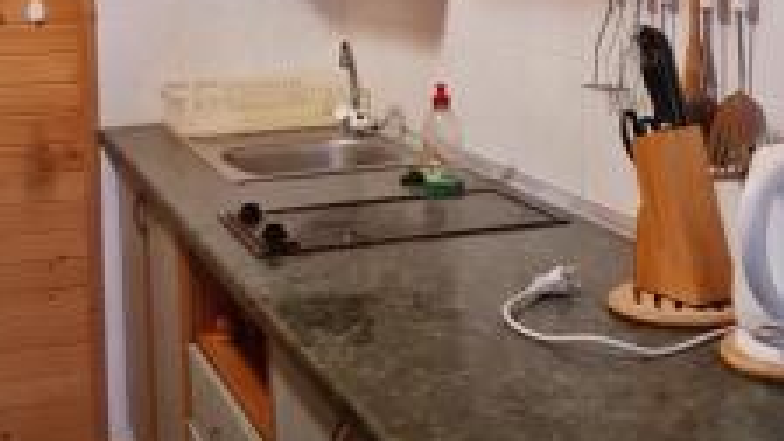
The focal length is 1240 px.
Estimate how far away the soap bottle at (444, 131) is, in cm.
262.3
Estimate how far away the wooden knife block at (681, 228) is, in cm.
155.2
